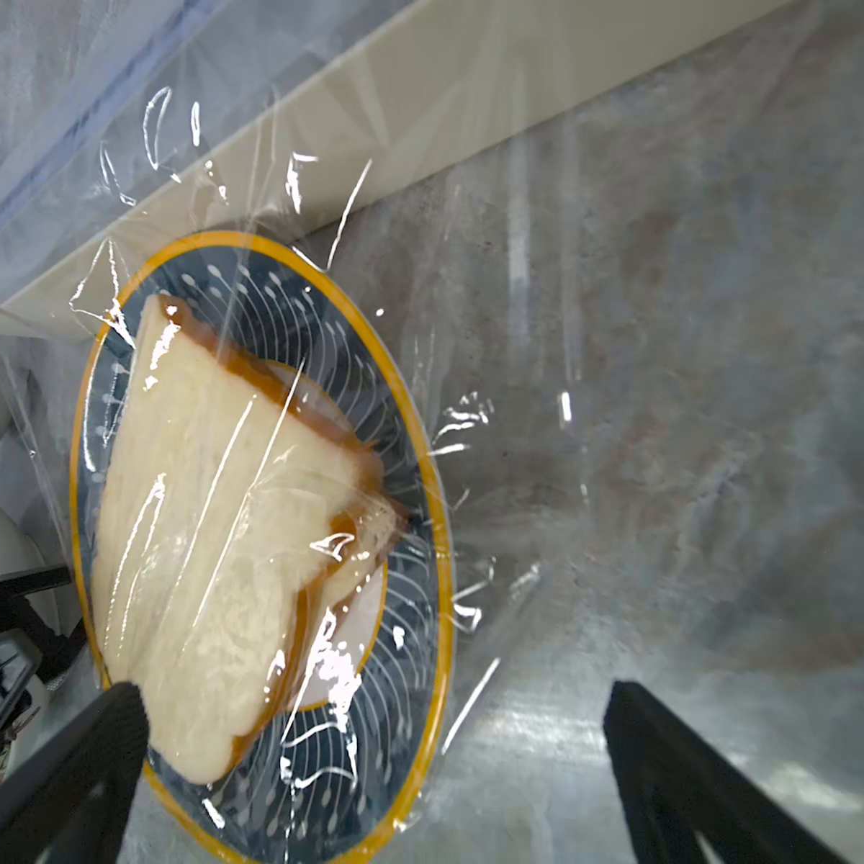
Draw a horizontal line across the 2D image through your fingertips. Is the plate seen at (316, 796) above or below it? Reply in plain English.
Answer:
In the 2D image, the plate seen at (316, 796) is below the fingertips.
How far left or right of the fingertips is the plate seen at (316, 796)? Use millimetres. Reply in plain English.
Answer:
To line the gripper up with the plate seen at (316, 796), it needs to move 24 millimetres to the left.
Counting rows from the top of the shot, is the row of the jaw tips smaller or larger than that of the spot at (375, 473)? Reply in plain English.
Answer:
The row number is larger for the jaw tips.
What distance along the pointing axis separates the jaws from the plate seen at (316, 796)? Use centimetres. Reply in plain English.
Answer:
Along the gripper's pointing direction, the plate seen at (316, 796) lies ahead of the fingertips by 3.1 centimetres.
